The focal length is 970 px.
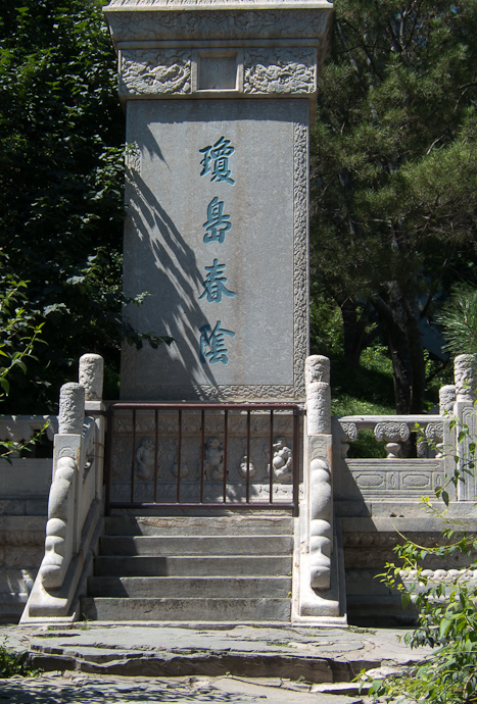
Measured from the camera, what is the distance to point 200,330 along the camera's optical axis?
327 inches

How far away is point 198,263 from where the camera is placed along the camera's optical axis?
841 centimetres

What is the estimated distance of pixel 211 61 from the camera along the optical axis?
874 centimetres

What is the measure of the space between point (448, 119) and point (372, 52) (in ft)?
4.52

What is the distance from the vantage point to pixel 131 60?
28.5 ft

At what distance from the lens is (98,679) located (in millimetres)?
4539

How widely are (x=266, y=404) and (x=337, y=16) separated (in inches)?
221

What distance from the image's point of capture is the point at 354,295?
10733mm

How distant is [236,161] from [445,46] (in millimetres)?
3672

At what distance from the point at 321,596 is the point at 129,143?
456cm

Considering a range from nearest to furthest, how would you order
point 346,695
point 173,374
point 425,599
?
point 425,599 → point 346,695 → point 173,374

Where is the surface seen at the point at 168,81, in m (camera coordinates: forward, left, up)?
(8.67, 0.63, 2.43)

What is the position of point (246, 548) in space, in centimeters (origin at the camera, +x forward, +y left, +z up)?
(657, -5, -133)

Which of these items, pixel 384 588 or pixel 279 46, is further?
pixel 279 46

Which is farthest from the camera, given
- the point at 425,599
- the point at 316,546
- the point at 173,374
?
the point at 173,374

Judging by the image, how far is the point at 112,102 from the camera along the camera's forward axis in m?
9.26

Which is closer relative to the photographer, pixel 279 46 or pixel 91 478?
pixel 91 478

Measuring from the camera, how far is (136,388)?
8273 millimetres

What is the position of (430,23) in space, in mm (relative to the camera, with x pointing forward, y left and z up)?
(11038, -2174, 3720)

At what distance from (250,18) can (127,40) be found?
3.69ft

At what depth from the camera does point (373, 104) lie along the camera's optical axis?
1076 cm

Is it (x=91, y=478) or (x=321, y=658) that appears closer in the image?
(x=321, y=658)

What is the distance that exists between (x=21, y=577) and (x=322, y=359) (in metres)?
2.52
